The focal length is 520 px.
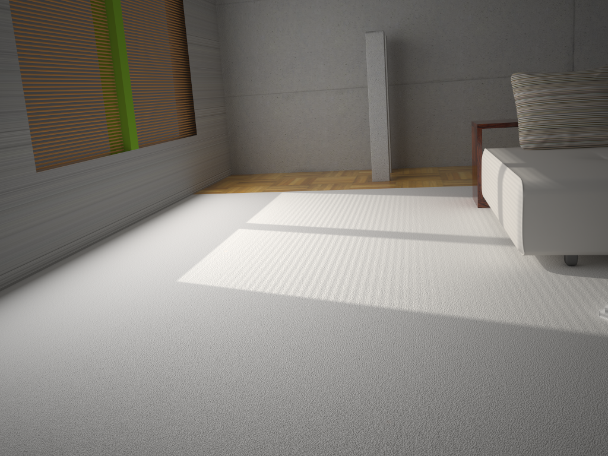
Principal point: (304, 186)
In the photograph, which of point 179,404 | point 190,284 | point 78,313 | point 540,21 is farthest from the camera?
point 540,21

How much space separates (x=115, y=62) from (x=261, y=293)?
9.33ft

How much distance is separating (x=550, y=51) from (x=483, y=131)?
122 cm

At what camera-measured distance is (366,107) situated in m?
6.90

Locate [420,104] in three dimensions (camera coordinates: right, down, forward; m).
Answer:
(1.49, -1.05, 6.76)

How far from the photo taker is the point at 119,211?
457cm

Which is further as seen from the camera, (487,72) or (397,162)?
(397,162)

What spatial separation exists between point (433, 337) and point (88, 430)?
1.39 metres

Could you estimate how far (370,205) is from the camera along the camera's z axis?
4.88 metres

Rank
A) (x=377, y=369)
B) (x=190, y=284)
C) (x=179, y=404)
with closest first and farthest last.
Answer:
(x=179, y=404), (x=377, y=369), (x=190, y=284)

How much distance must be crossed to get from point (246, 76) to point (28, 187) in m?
4.06

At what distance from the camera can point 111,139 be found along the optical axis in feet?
15.2

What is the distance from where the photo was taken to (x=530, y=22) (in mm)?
6329

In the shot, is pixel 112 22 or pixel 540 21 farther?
pixel 540 21

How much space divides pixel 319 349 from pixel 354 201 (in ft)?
9.70

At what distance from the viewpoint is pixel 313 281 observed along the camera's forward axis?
120 inches

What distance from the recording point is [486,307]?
253cm

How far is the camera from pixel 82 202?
4072mm

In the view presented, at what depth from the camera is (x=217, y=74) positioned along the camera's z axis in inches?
276

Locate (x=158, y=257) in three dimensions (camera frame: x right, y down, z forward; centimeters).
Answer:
(-103, 51, 371)

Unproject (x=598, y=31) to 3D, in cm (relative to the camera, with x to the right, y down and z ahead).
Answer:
(348, -183, 620)

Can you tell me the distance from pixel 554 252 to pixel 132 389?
227 cm

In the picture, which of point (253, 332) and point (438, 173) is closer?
point (253, 332)
